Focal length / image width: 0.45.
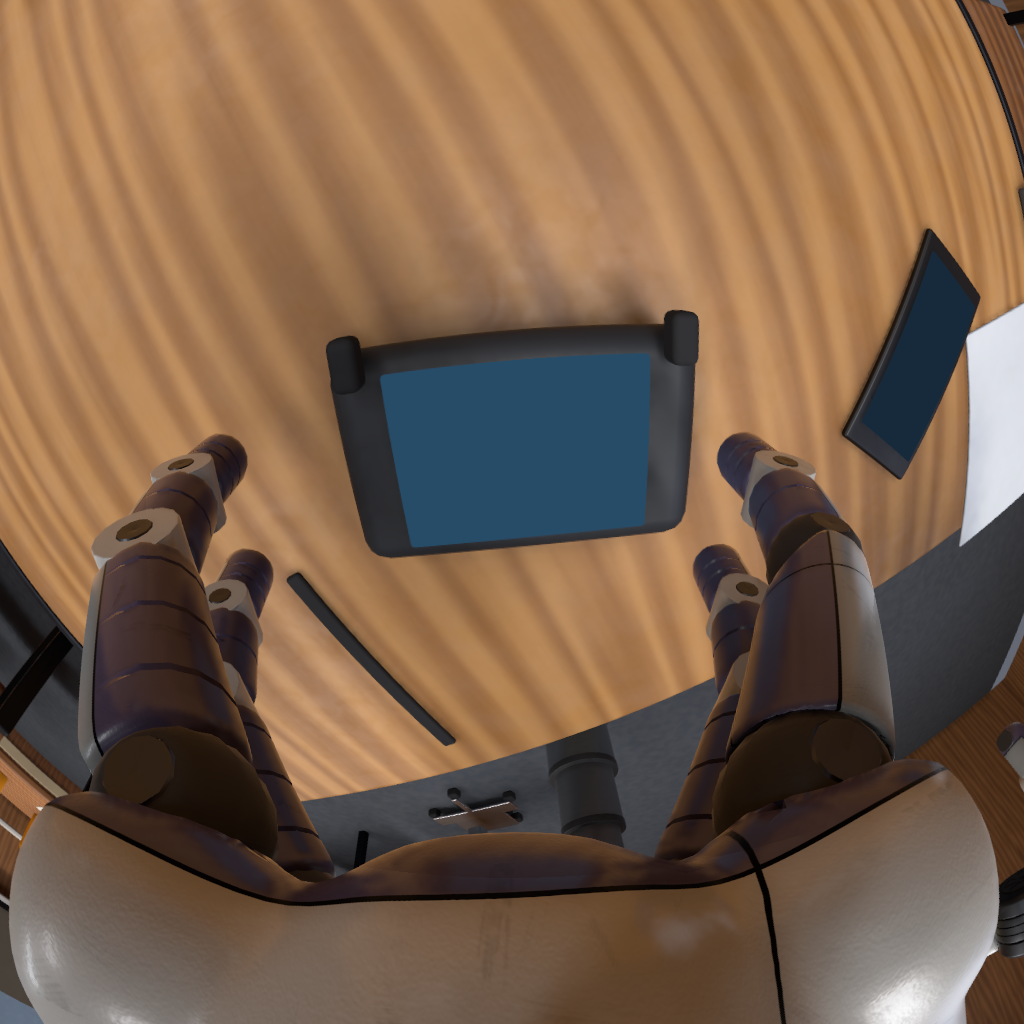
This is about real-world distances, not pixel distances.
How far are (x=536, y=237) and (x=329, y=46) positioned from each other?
20.5cm

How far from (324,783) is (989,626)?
135.82 inches

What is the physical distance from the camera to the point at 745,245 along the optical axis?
25.8 cm

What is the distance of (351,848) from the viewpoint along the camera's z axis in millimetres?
2178

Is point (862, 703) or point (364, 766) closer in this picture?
point (862, 703)

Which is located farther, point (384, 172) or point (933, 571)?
point (933, 571)

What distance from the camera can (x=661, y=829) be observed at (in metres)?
2.214

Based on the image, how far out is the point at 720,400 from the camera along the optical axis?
31.1 cm

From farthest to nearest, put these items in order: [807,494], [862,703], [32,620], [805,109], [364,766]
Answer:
[32,620], [364,766], [805,109], [807,494], [862,703]

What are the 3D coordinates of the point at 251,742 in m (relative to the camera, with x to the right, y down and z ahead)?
(-0.076, 0.067, 0.109)

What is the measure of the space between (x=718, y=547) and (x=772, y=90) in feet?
1.087

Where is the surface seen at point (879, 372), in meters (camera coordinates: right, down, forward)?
(0.308, -0.117, 0.293)

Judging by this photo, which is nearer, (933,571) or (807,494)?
(807,494)

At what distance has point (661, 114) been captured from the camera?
215mm

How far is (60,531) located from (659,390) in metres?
0.572

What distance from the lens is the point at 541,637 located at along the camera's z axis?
40.4 cm

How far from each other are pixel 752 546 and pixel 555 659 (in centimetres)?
20.7

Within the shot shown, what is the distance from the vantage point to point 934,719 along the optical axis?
2.158 m

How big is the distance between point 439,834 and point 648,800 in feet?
3.652

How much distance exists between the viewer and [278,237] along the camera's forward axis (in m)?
0.241

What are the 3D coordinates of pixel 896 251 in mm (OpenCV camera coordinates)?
(320, -217, 250)

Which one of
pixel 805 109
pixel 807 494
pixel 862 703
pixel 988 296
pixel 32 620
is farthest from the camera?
pixel 32 620

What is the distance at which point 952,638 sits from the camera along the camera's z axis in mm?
1695
